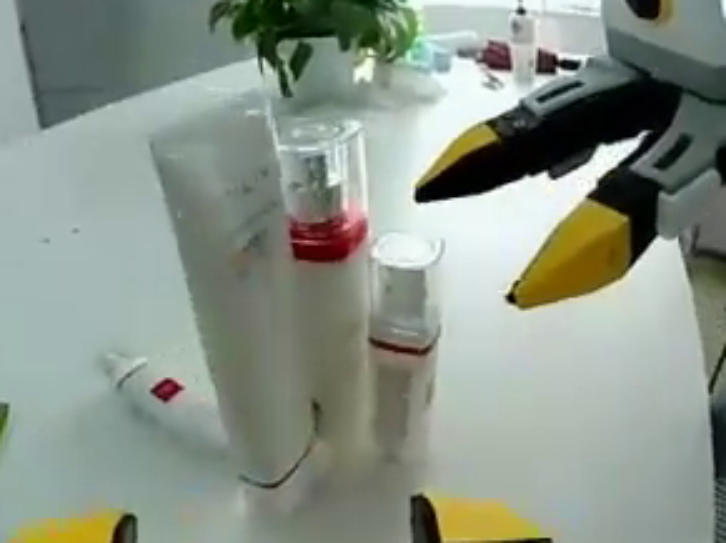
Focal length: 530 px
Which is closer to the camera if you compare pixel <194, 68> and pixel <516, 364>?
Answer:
pixel <516, 364>
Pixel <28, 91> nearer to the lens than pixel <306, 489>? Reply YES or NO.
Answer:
NO
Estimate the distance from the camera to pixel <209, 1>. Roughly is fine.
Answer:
2504 mm
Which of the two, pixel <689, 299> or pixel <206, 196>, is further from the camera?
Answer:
pixel <689, 299>
